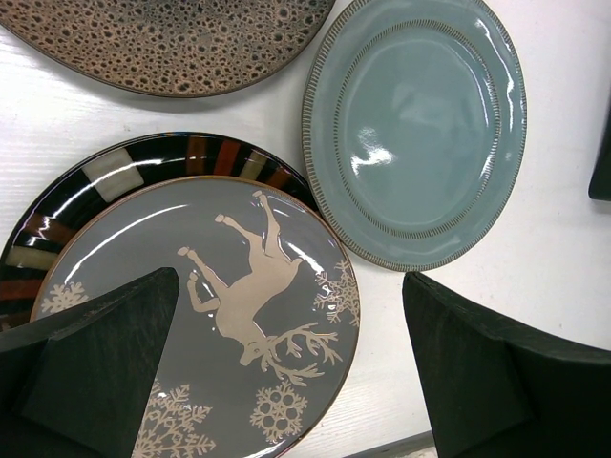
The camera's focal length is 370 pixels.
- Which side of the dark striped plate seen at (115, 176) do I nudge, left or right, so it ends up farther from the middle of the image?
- Right.
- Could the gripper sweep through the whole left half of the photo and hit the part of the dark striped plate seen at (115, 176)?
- Yes.
